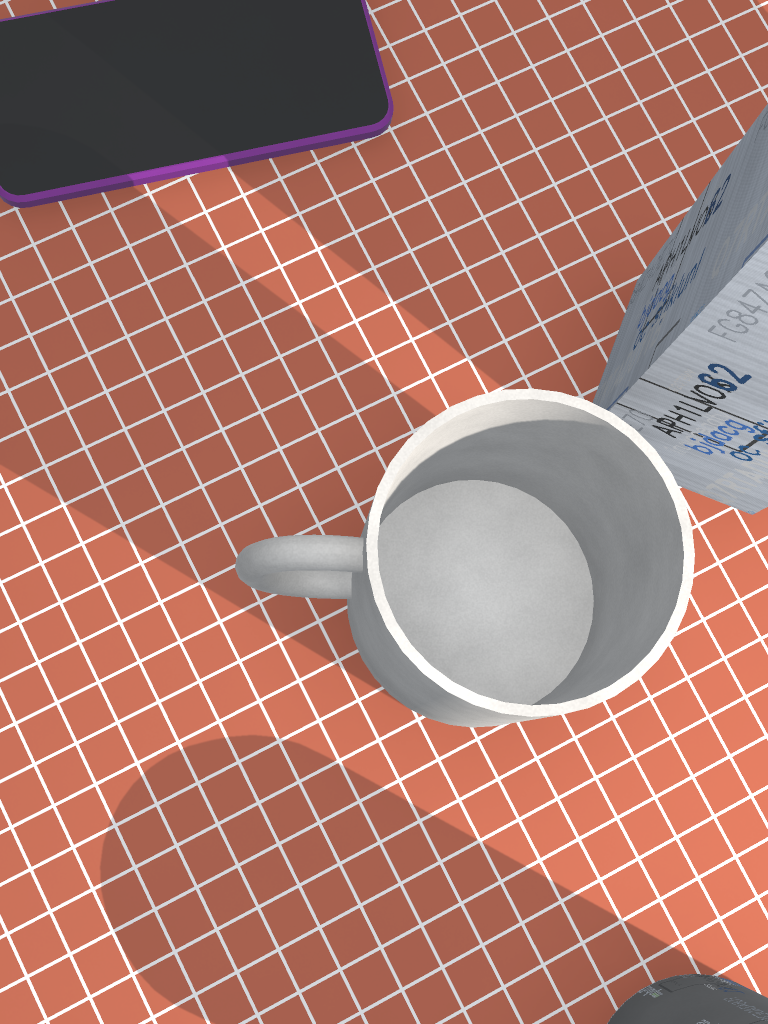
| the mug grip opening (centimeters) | 8.5 |
